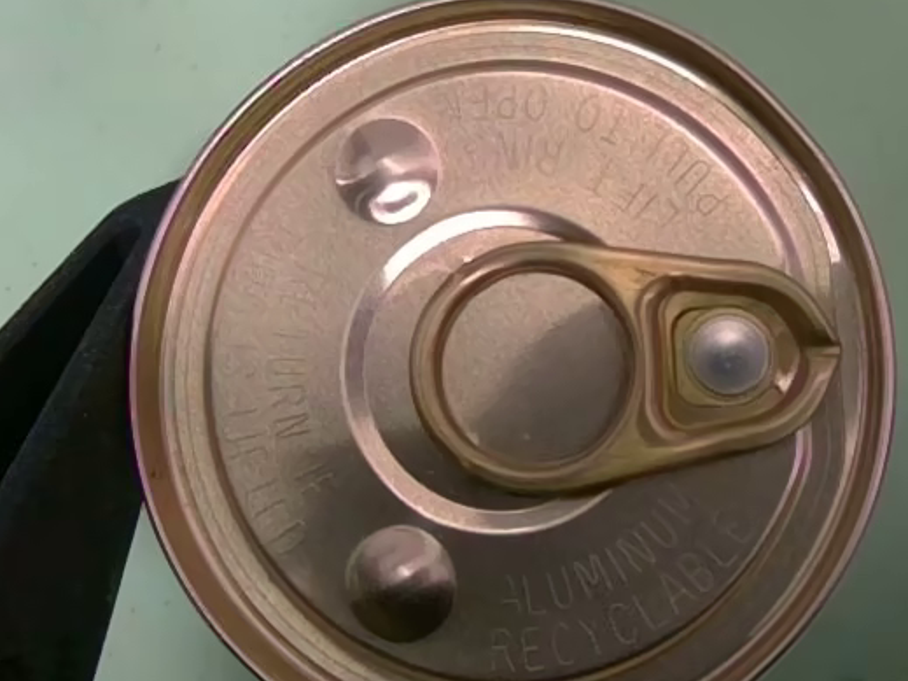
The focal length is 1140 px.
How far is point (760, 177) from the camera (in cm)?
8.5
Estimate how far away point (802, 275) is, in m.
0.083
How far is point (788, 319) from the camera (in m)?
0.082
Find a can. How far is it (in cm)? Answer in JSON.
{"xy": [511, 356], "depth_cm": 8.3}
